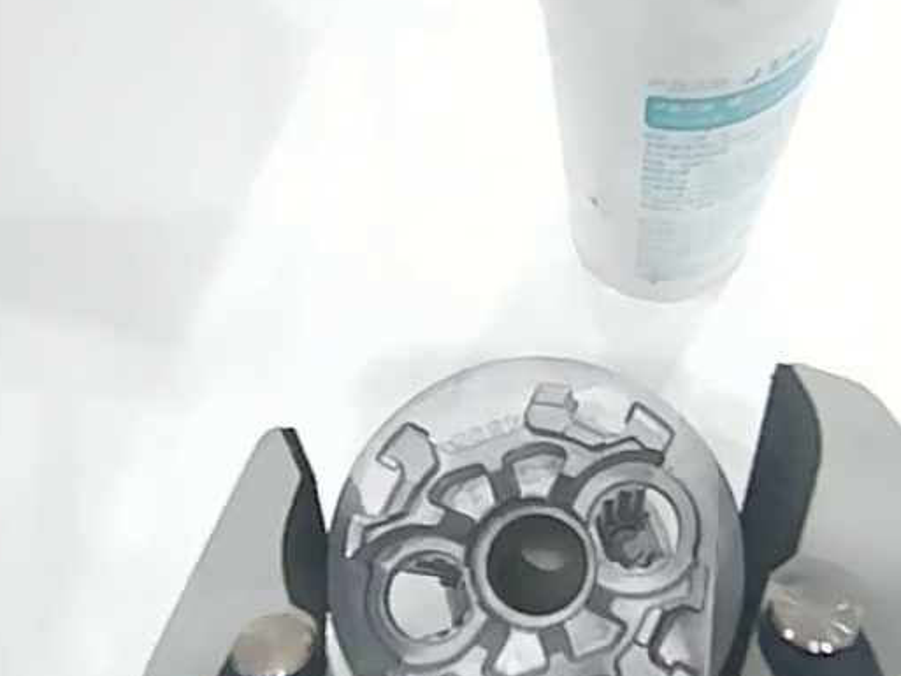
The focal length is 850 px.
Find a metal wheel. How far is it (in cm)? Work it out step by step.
Pixel: (531, 564)
Edge pixels: (329, 570), (742, 570)
Span in the image = 742 − 329 = 413 px
Actual span ≈ 5.2 cm
Distance from the camera = focal length × actual span ÷ span in the image = 850 × 5.2 ÷ 413 = 10.7 cm
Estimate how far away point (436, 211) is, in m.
0.186
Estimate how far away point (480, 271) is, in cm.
18.3
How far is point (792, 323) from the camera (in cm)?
17.5
